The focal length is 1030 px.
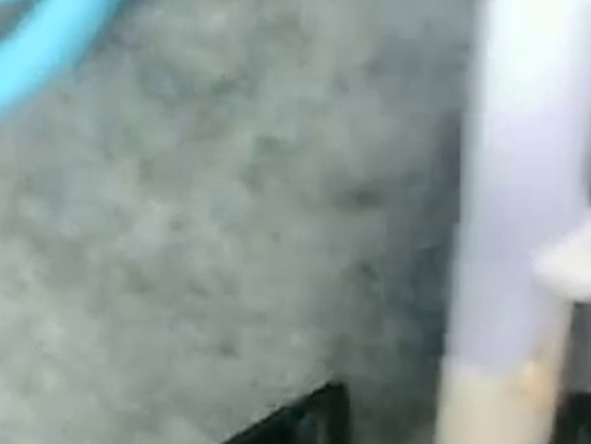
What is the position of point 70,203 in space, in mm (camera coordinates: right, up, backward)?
(-24, 2, -117)

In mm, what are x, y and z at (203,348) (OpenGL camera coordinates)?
(-10, -15, -121)

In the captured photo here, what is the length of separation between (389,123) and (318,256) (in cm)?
1.7

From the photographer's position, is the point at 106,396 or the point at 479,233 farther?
the point at 106,396

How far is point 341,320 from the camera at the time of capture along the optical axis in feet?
0.385

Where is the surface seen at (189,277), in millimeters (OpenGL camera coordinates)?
(-12, -6, -118)

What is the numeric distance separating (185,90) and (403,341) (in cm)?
3.6

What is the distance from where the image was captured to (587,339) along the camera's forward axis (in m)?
0.113

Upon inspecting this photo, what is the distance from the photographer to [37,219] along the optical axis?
118mm

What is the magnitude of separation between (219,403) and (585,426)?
0.043 m

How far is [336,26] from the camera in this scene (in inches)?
4.13

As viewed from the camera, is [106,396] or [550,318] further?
[106,396]

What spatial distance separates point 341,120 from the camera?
0.109 m

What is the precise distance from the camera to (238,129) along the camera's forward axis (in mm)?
111

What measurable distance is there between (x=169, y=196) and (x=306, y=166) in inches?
0.61

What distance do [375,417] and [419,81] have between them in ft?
0.133

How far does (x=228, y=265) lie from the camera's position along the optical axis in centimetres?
11.7

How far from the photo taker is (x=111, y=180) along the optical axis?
0.115m

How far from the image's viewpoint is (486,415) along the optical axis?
11.1 centimetres

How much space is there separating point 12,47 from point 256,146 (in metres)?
0.025
